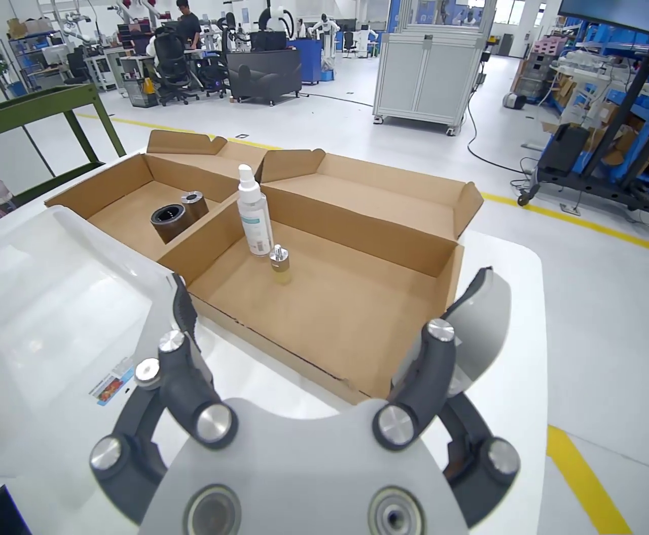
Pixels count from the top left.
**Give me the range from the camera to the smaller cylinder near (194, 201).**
0.369 meters from the camera.

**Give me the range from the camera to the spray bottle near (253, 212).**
0.324 meters from the camera.

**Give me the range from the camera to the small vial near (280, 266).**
0.327 meters from the camera.

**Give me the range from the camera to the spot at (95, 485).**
0.193 meters from the camera.

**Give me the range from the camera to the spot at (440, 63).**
2.031 meters from the camera.

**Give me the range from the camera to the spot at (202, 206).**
0.385 meters from the camera.

